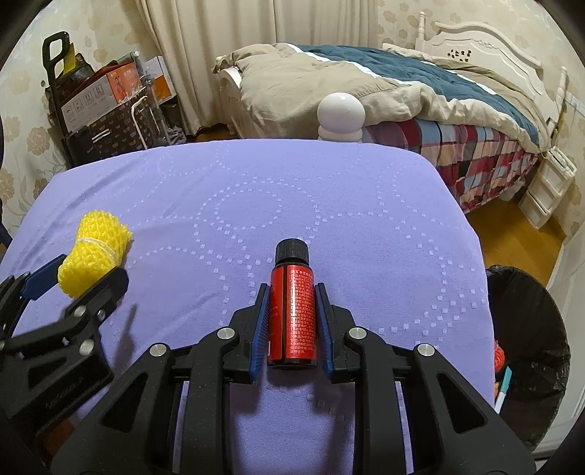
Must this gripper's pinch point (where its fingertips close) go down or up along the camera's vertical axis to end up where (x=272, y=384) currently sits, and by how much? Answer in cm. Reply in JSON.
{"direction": "down", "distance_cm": 3.7}

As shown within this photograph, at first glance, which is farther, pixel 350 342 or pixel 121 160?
pixel 121 160

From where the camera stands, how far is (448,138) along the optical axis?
1.201ft

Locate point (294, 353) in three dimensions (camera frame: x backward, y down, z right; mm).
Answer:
(-87, 50, 1)

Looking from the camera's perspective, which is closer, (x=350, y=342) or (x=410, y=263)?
(x=350, y=342)

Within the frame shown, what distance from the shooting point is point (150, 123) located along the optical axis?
0.942 meters

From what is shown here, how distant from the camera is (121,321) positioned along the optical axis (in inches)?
4.50

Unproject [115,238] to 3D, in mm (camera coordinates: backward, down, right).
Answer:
(-131, 2, -135)

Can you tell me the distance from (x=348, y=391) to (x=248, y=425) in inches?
2.07

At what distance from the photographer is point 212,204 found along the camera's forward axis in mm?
179

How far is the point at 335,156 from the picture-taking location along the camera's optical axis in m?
0.213

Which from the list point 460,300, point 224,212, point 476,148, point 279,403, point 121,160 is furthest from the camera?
point 476,148

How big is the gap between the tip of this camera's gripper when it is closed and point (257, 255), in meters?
0.037

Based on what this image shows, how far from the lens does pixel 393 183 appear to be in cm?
18.2

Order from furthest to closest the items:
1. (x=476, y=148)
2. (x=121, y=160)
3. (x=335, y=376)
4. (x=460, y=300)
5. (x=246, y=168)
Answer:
(x=476, y=148)
(x=121, y=160)
(x=246, y=168)
(x=460, y=300)
(x=335, y=376)

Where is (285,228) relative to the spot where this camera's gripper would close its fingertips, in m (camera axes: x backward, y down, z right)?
(-0.027, -0.042, -0.007)

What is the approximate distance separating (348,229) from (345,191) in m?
0.041

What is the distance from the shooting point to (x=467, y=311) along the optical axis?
0.104 meters

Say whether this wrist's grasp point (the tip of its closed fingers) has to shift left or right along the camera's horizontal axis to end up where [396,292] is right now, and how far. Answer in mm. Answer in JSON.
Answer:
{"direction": "right", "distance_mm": 60}

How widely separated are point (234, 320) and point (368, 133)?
323 millimetres

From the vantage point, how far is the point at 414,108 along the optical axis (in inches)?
11.12

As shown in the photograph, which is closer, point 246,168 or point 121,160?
point 246,168

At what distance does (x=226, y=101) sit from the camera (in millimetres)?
1300

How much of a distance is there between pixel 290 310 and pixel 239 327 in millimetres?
25

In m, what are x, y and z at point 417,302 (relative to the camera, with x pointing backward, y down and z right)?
(-0.114, 0.039, 0.073)

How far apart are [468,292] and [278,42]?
1.926 meters

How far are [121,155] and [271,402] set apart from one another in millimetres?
394
